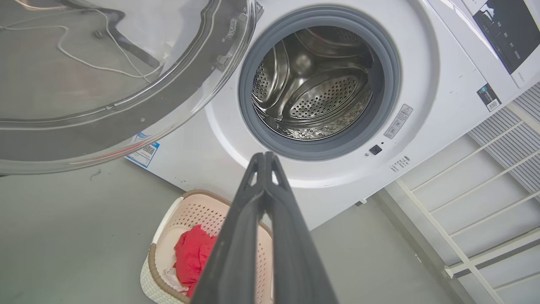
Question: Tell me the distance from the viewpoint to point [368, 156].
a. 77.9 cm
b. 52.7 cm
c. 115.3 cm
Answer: b. 52.7 cm

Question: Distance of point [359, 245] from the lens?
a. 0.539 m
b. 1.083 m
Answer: b. 1.083 m

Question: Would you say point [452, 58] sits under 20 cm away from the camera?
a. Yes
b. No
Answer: b. No

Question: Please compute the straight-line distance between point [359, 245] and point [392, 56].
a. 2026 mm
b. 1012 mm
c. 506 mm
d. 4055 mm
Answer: b. 1012 mm

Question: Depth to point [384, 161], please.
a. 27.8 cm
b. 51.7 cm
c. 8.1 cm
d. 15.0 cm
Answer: b. 51.7 cm

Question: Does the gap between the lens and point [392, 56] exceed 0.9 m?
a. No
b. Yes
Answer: a. No

